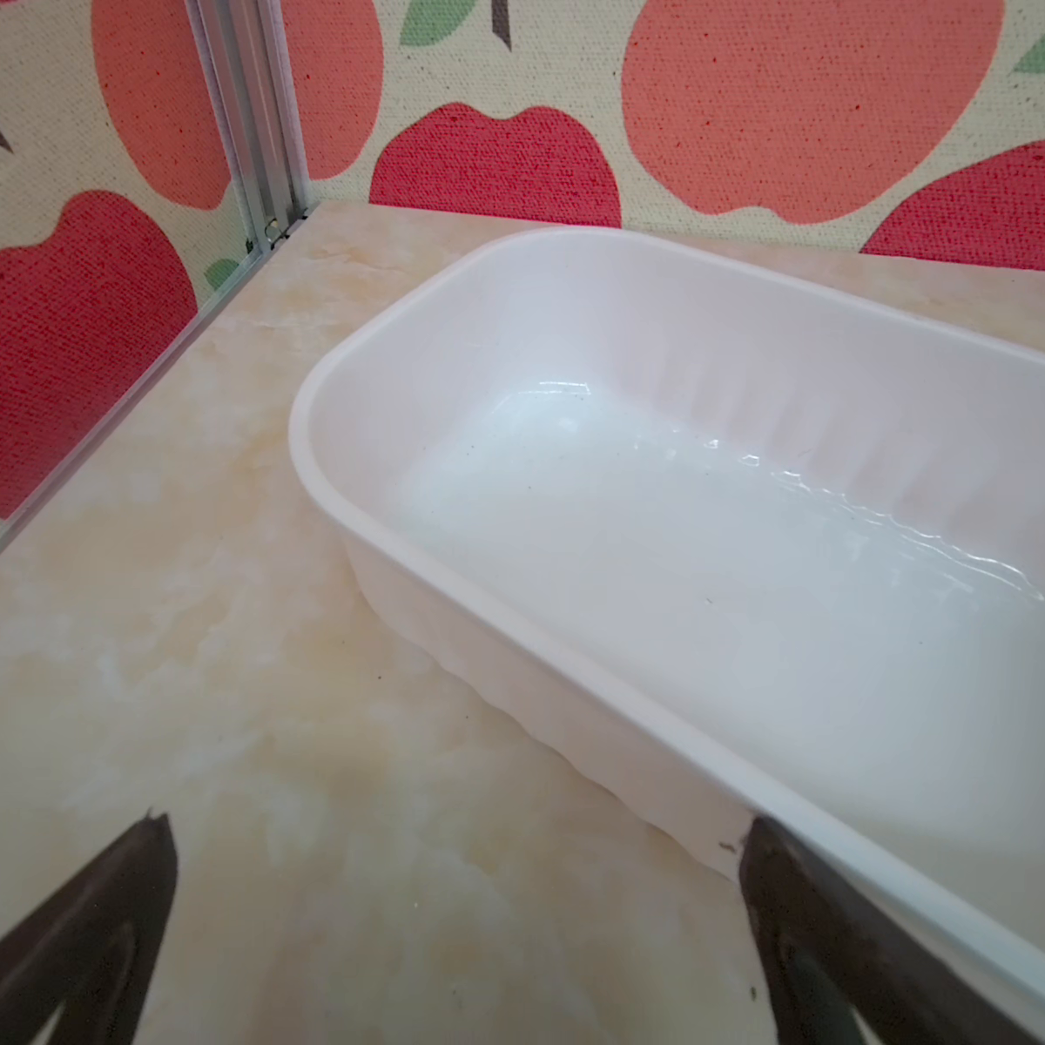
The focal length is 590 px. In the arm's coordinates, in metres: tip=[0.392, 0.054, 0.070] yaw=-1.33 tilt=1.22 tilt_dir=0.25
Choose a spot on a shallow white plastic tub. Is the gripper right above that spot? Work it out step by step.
Shallow white plastic tub: pixel (808, 361)
Spot straight below the gripper: (462, 929)
Offset right in the image ≈ 0.124 m
Offset up in the image ≈ 0.146 m
Image right, in the arm's axes = (cos(yaw), sin(yaw)) = (cos(-1.33), sin(-1.33)) = (0.238, -0.971)
Image up, in the arm's axes = (-sin(yaw), cos(yaw)) = (0.971, 0.238)
Move = offset right · image right + offset up · image up = 0.124 · (0.238, -0.971) + 0.146 · (0.971, 0.238) = (0.171, -0.086) m
New position = tip + move = (0.392, 0.054) + (0.171, -0.086) = (0.563, -0.032) m
Length of the move = √(0.171² + (-0.086)²) = 0.191 m
Lined up (within 0.02 m)? 0.191 ≥ 0.02, so no
